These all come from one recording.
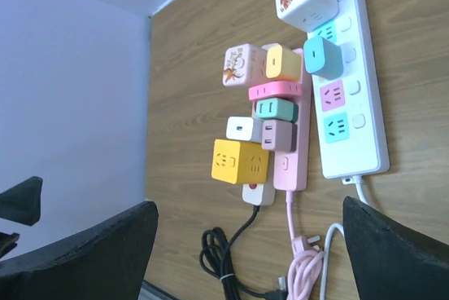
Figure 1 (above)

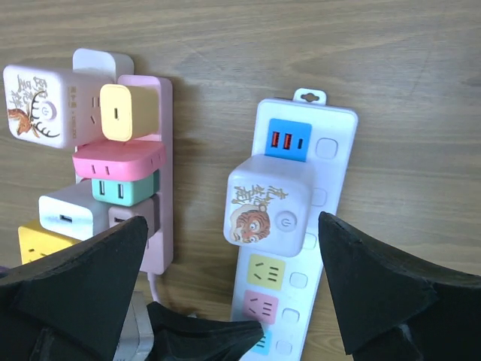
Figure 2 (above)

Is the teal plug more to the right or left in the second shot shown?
left
